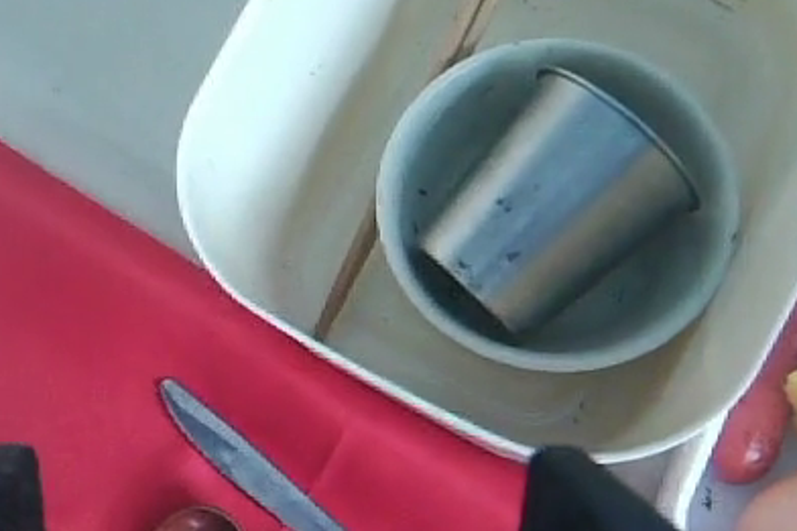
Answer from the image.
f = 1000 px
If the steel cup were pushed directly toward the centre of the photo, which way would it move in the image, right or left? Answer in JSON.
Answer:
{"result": "left"}
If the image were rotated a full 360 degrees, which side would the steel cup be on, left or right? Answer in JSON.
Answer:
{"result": "right"}
